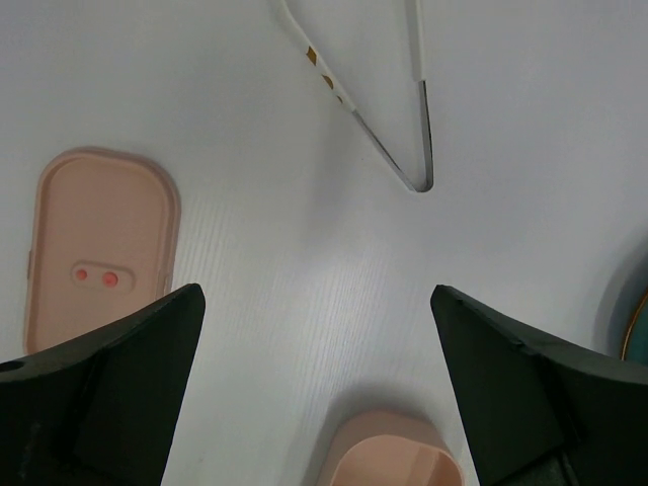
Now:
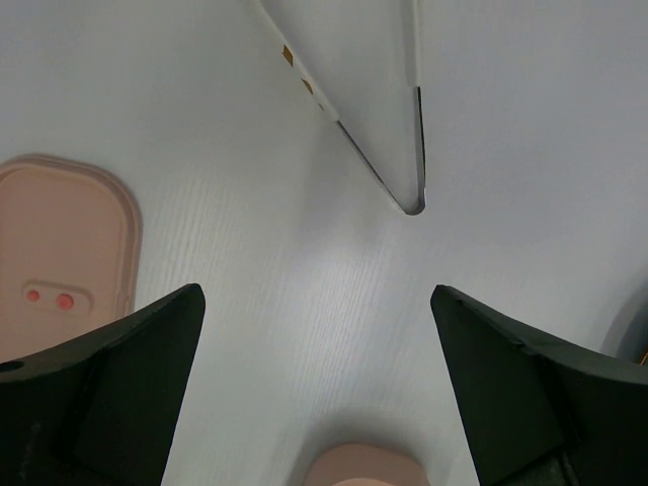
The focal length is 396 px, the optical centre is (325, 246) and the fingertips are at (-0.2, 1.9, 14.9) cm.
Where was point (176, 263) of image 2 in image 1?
[210, 245]
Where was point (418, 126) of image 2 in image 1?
[424, 115]
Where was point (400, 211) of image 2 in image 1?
[410, 189]
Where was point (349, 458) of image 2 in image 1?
[372, 421]
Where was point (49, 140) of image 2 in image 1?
[100, 133]
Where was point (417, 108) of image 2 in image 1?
[423, 100]
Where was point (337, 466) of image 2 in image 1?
[361, 428]
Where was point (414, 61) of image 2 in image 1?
[419, 57]
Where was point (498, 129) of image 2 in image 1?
[494, 118]
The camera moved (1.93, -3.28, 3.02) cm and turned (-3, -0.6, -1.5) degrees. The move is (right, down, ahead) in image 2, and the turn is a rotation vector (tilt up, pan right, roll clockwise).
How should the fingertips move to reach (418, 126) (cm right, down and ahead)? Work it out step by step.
In image 1: (424, 115)
Lens distortion: small
With the camera's turn undone = (424, 115) rotated by (3, 0.6, 1.5) degrees = (434, 94)
Shift in y = 94 - 126 = -32 px
Pixels from centre = 94 - 246 = -152 px
Depth = (focal length × move down - pixels from centre × move ahead) / shift = (396 × (-3.28) - (-152) × 3.02) / (-32) = (-1298.88 - (-459.04)) / (-32) = -839.84 / (-32) = 26.2 cm
Right of the camera = (x - centre x) × depth / focal length = (418 - 325) × 26.2 / 396 = 6.2 cm
Down from the camera = (y - centre y) × depth / focal length = (126 - 246) × 26.2 / 396 = -7.9 cm
From the fingertips = (right, down, depth) - fingertips = (6.2, -7.9, 26.2) - (-0.2, 1.9, 14.9) = (6.4, -9.8, 11.3) cm
Would closing now pinch that exact spot? no
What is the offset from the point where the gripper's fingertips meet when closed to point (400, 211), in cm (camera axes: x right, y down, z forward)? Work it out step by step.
In image 1: (410, 189)
Lens distortion: small
With the camera's turn undone = (410, 189) rotated by (3, 0.6, 1.5) degrees = (417, 170)
Shift in y = 170 - 211 = -41 px
Pixels from centre = 170 - 246 = -76 px
Depth = (focal length × move down - pixels from centre × move ahead) / shift = (396 × (-3.28) - (-76) × 3.02) / (-41) = (-1298.88 - (-229.52)) / (-41) = -1069.36 / (-41) = 26.1 cm
Right of the camera = (x - centre x) × depth / focal length = (400 - 325) × 26.1 / 396 = 4.9 cm
Down from the camera = (y - centre y) × depth / focal length = (211 - 246) × 26.1 / 396 = -2.3 cm
From the fingertips = (right, down, depth) - fingertips = (4.9, -2.3, 26.1) - (-0.2, 1.9, 14.9) = (5.1, -4.2, 11.2) cm
Would closing now pinch that exact spot? no
